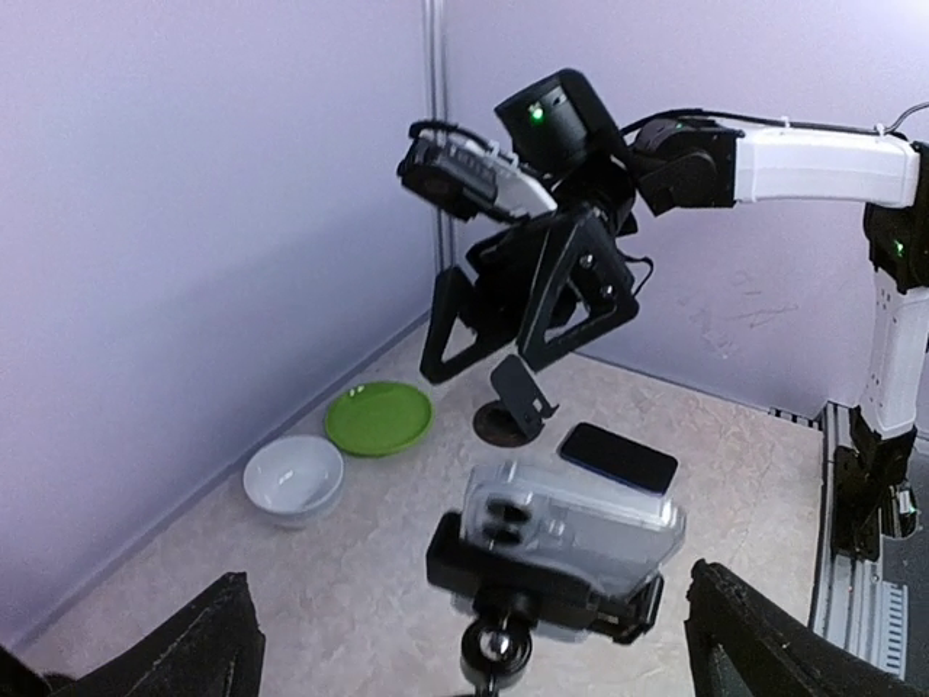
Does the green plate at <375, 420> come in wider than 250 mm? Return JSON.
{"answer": false}
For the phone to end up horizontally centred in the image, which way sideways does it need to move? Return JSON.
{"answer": "left"}
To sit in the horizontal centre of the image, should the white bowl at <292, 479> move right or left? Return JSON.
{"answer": "right"}
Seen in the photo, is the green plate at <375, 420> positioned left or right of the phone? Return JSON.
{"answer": "left"}
